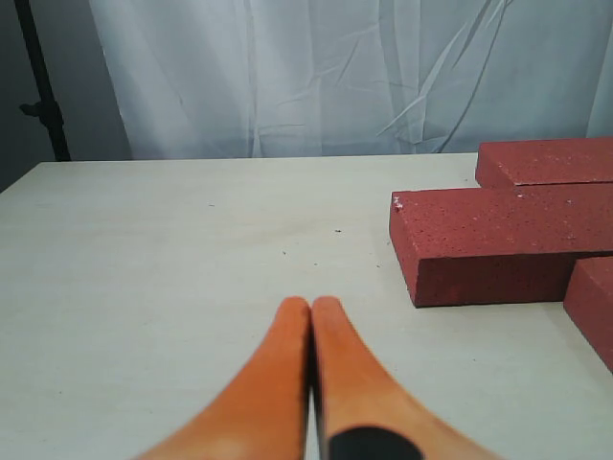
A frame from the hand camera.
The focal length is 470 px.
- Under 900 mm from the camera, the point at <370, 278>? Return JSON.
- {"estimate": true}
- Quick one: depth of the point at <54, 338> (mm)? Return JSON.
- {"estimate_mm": 385}
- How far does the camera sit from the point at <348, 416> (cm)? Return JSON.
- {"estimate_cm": 6.8}
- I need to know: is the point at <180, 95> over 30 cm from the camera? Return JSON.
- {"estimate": true}
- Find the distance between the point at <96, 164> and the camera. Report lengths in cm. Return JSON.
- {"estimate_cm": 70.0}
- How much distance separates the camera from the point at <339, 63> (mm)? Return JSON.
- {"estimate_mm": 678}
